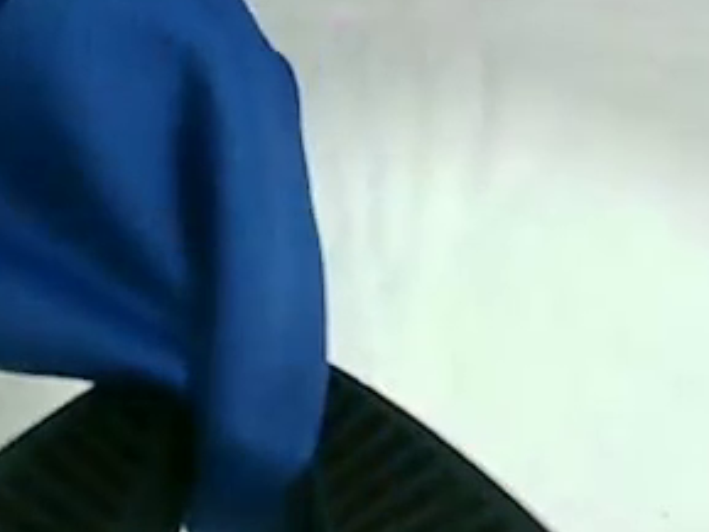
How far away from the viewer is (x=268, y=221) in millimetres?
124

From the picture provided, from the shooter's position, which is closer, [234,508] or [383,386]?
[234,508]

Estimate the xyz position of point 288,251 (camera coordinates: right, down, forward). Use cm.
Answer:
(-0.8, -0.2, 12.5)

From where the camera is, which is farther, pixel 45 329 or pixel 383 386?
pixel 383 386

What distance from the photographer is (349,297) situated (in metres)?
0.196

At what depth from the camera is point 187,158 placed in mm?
125

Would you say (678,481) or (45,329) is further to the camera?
(678,481)

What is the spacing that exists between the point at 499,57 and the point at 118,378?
0.100 m

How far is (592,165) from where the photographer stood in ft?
0.662

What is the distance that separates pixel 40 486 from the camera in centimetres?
10.7

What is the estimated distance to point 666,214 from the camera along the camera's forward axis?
0.673 ft

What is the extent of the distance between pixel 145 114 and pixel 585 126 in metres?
0.101

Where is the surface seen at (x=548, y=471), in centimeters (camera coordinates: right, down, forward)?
(3.5, 3.7, 20.6)

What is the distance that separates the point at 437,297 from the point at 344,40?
49 millimetres

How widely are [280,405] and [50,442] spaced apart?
0.081 ft

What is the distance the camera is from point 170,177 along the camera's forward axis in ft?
0.410

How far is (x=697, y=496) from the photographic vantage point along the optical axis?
21.2cm

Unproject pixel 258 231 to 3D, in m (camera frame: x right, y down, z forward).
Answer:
(-0.011, -0.004, 0.123)

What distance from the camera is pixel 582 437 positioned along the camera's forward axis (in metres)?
0.206

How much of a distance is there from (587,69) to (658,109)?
15mm

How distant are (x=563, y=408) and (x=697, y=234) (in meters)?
0.041
